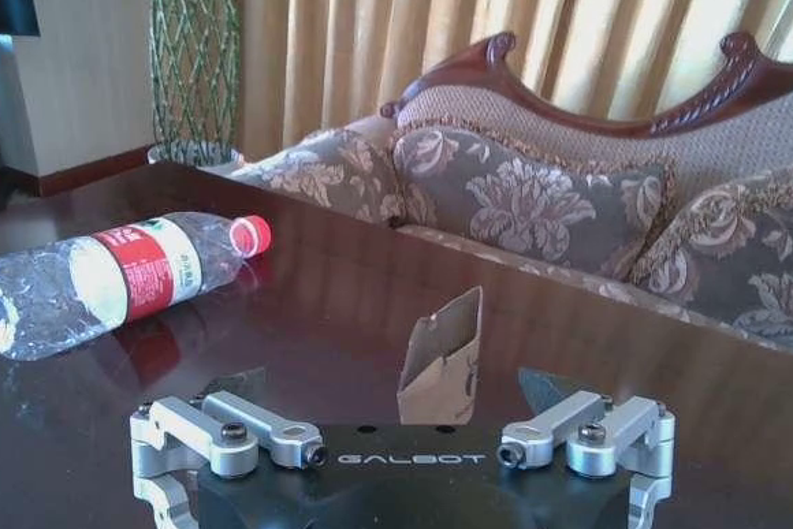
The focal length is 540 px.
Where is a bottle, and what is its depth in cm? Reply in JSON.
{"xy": [43, 300], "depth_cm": 30.0}
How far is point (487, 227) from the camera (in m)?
1.377
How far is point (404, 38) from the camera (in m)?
2.180
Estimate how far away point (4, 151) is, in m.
2.318
